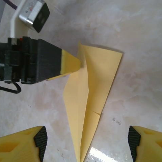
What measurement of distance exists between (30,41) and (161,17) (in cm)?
18.4

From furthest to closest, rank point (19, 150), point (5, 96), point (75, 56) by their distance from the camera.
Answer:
point (5, 96)
point (75, 56)
point (19, 150)

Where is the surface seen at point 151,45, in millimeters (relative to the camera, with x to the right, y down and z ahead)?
(98, -50, 179)

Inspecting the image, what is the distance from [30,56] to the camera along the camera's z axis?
0.184m

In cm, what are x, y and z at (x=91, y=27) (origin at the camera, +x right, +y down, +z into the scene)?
(2.1, -10.4, 25.9)

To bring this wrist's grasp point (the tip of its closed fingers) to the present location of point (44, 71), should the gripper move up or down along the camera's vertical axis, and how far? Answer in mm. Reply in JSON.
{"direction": "up", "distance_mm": 50}

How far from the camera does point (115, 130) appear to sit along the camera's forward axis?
188 millimetres

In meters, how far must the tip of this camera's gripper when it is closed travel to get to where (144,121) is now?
0.107

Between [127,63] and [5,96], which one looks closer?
[127,63]

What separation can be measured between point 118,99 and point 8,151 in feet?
0.511

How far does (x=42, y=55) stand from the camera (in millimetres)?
181

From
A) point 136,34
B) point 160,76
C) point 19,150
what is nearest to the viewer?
point 19,150

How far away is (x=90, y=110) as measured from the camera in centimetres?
21.9

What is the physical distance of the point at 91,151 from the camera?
20.5cm

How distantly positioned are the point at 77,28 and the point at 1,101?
14.04 inches

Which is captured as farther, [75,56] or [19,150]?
[75,56]

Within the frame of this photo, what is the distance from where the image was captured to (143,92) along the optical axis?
0.174 meters

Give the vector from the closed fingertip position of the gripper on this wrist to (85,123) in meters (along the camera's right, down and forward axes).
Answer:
(0.002, 0.034, 0.128)

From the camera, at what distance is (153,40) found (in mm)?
178

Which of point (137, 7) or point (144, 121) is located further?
point (137, 7)

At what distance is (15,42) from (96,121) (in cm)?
16.3

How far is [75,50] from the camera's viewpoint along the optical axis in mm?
274

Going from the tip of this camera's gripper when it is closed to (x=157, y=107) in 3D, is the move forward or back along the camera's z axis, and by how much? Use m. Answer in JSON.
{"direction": "forward", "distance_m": 0.066}

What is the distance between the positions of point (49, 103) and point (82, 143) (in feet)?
0.385

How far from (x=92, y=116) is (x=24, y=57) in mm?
134

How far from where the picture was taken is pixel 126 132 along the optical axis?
0.177m

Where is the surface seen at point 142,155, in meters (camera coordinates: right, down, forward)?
(0.034, 0.041, 0.070)
